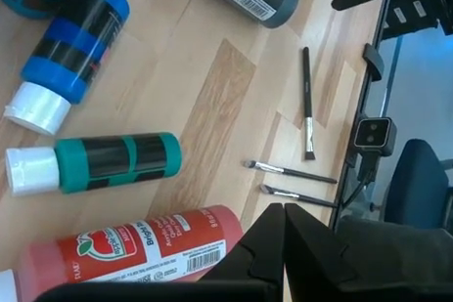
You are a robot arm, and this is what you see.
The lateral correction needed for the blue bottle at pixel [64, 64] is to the left.
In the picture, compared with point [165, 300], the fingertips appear higher.
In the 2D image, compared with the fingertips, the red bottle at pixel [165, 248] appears lower.
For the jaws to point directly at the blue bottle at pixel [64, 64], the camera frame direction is up.
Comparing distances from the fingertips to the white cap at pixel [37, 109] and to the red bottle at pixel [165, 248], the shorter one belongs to the red bottle.
